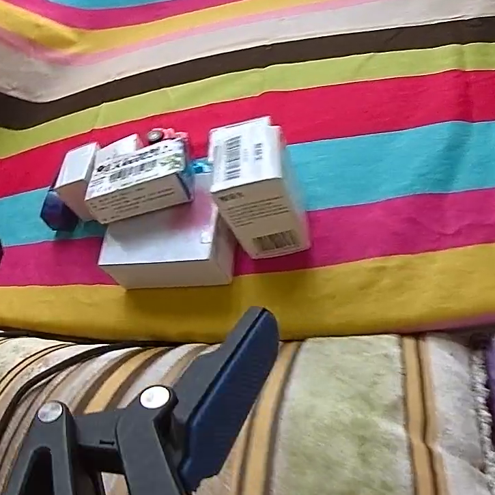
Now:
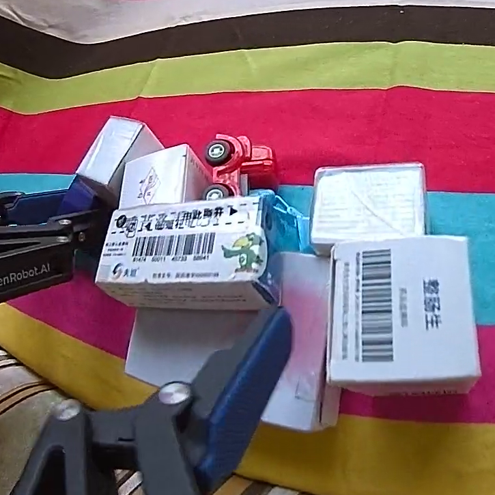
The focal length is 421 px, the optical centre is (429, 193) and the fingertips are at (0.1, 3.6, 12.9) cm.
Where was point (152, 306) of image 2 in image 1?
[119, 218]
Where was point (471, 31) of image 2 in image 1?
[315, 52]
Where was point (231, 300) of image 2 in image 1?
[165, 195]
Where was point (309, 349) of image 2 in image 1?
[208, 217]
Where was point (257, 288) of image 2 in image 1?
[179, 180]
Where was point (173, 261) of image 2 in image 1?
[133, 176]
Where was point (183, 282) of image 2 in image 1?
[138, 183]
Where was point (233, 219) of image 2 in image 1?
[166, 150]
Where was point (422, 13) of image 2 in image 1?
[283, 47]
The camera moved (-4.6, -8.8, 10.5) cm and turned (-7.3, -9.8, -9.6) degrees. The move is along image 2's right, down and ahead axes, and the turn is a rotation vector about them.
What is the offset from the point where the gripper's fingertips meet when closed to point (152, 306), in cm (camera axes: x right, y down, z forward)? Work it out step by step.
Same point in image 1: (119, 218)
Lens distortion: too large to triangulate
Depth by eye ≈ 13.6 cm
Right of the camera ≈ -11.0 cm
Down from the camera ≈ 4.5 cm
From the fingertips = (right, down, depth) - fingertips = (-11.0, 4.5, 13.6) - (0.1, 3.6, 12.9) = (-11.1, 0.9, 0.7) cm
If I closed now, would that point be between the fingertips? no
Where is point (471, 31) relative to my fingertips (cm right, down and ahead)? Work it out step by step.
Same point in image 1: (315, 52)
Lens distortion: too large to triangulate
Depth by eye ≈ 26.4 cm
Right of the camera ≈ 2.8 cm
Down from the camera ≈ -10.8 cm
From the fingertips = (right, down, depth) - fingertips = (2.8, -10.8, 26.4) - (0.1, 3.6, 12.9) = (2.7, -14.4, 13.5) cm
If I closed now, would that point be between the fingertips? no
